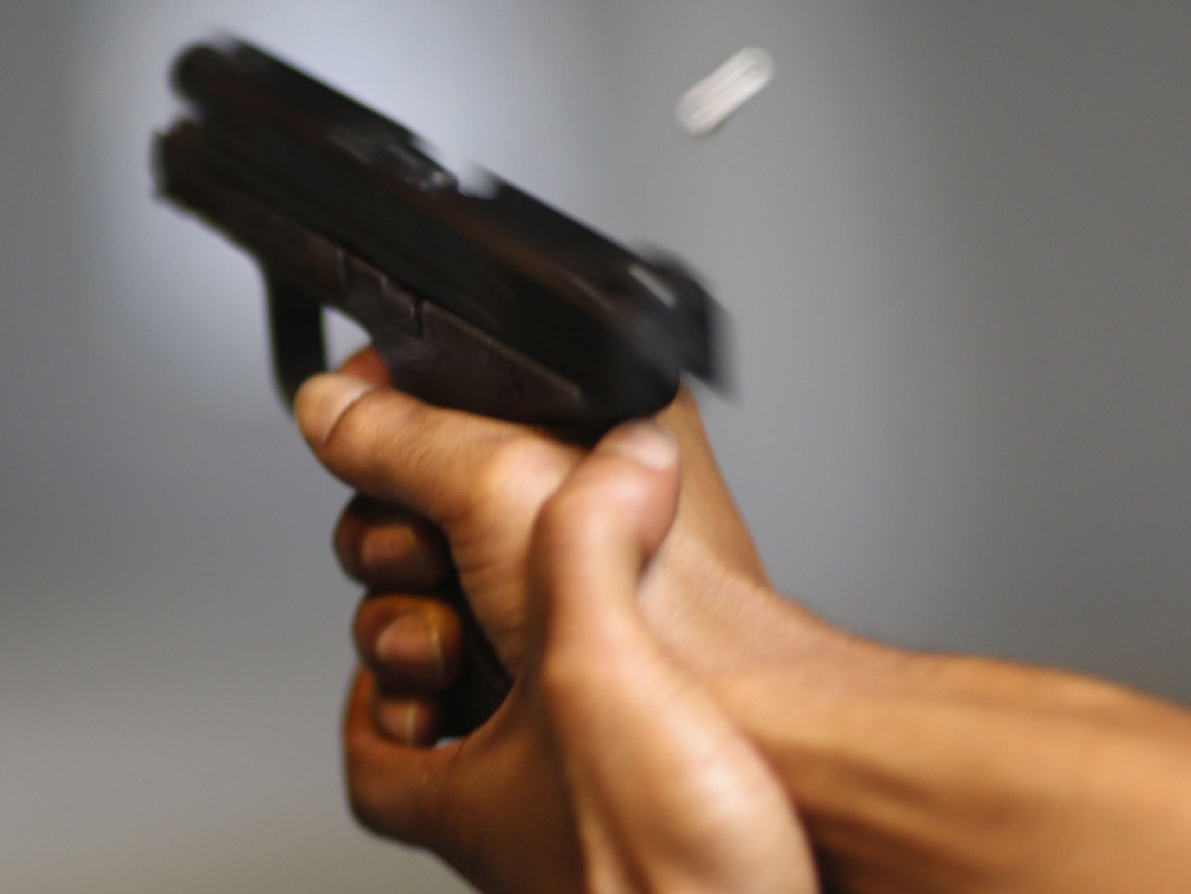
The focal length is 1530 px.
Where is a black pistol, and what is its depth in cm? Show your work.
Location: (425, 268)
Edge pixels: (173, 78), (630, 416)
Apparent size = √((630 − 173)² + (416 − 78)²) = 568 px
Physical size ≈ 16.0 cm
Distance = focal length × physical size ÷ apparent size = 1530 × 16.0 ÷ 568 = 43.1 cm
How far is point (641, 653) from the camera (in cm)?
36.8
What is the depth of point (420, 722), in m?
0.479
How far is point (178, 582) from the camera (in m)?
0.628
